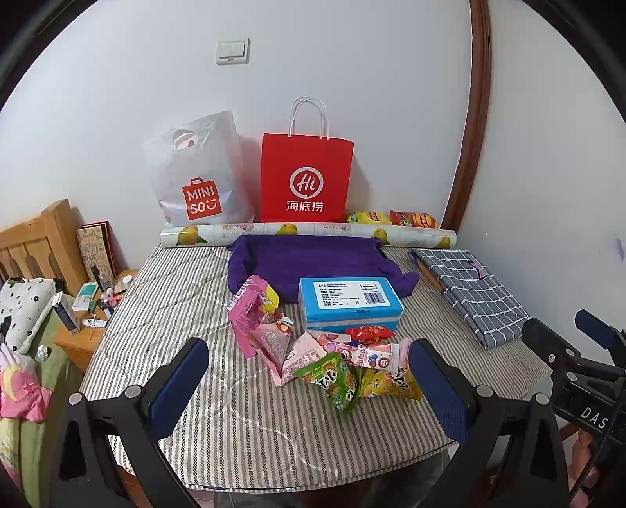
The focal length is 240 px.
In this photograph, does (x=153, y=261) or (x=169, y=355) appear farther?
(x=153, y=261)

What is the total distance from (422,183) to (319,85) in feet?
1.558

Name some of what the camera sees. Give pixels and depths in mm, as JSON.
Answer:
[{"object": "blue box", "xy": [349, 303], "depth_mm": 352}, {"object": "tabletop", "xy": [168, 305], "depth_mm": 389}]

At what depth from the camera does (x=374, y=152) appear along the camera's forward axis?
2.144 feet

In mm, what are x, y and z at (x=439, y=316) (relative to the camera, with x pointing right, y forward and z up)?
(263, 425, -91)

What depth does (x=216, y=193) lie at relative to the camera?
0.525 metres

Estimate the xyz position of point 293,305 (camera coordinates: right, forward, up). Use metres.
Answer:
(-0.027, 0.425, -0.061)

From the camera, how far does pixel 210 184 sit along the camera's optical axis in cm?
50.6

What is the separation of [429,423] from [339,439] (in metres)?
0.126

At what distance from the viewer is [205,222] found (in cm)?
55.1

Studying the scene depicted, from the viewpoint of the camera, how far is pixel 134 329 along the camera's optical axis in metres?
0.325

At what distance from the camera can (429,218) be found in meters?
0.750

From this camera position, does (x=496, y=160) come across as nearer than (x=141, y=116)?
No

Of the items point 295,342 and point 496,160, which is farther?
point 496,160

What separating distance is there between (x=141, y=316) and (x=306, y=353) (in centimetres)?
30.5

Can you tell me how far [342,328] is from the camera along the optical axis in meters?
0.355

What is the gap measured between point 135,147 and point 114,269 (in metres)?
0.448

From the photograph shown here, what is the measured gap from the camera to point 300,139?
0.509 m
